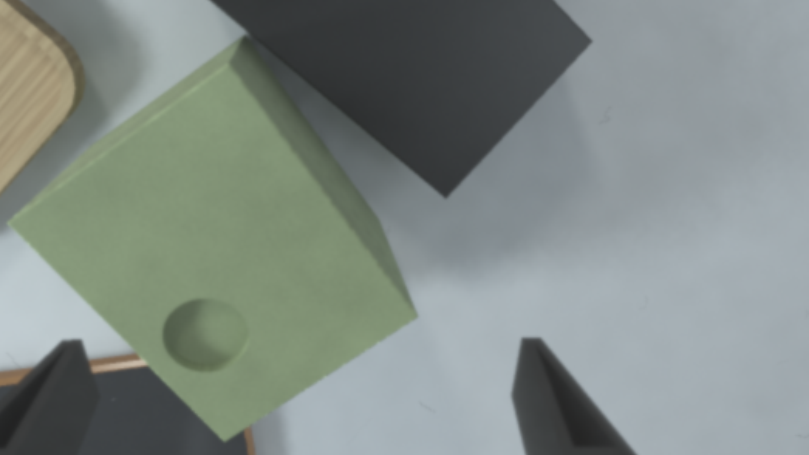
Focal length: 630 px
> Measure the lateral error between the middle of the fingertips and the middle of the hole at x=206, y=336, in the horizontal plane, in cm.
3.2cm
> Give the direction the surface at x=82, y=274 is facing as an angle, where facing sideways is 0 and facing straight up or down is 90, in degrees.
90 deg
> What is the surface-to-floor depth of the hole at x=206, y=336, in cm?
0.4cm
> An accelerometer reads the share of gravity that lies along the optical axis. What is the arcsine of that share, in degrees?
65 deg
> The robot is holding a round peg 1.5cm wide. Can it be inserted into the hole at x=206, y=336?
yes
